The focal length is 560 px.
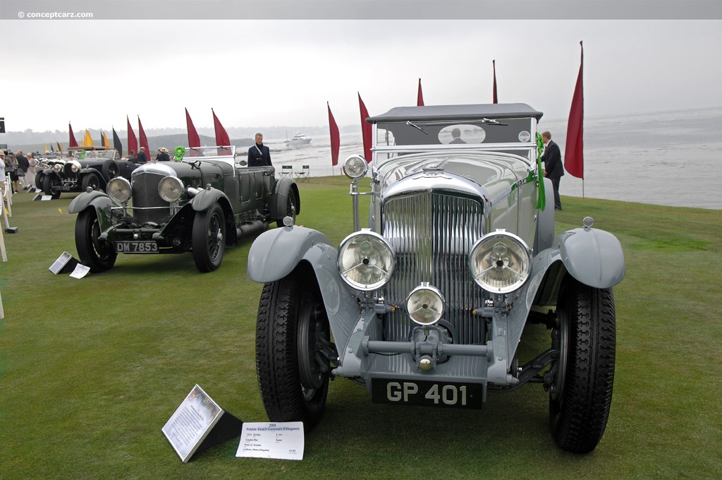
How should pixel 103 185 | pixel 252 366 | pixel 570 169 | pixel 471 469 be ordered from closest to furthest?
pixel 471 469 → pixel 252 366 → pixel 570 169 → pixel 103 185

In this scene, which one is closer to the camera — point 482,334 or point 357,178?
point 482,334

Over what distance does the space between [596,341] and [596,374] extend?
0.14 m

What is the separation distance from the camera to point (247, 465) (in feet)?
8.52

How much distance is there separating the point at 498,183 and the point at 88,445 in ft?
8.52

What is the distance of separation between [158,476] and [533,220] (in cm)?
295

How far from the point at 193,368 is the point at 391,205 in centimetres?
184

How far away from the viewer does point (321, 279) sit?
9.52 ft

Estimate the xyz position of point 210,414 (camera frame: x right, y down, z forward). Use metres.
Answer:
(-0.74, 0.86, 2.75)

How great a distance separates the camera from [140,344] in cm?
425

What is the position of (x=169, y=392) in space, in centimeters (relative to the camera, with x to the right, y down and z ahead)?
(-117, 93, 340)

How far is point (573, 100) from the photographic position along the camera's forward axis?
33.5 ft

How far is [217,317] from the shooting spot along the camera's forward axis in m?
4.89

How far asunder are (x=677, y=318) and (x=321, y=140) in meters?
59.7

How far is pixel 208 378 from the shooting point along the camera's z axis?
3.59 m

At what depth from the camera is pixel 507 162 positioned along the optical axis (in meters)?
3.76

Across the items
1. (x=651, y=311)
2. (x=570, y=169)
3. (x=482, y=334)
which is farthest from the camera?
(x=570, y=169)

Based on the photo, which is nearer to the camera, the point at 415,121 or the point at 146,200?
the point at 415,121

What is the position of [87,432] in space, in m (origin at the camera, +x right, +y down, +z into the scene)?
(-1.44, 1.01, 2.93)

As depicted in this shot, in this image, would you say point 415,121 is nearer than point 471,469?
No

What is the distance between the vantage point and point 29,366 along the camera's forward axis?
12.6ft

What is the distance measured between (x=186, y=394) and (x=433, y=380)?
1668 mm

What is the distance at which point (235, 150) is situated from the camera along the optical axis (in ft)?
28.5
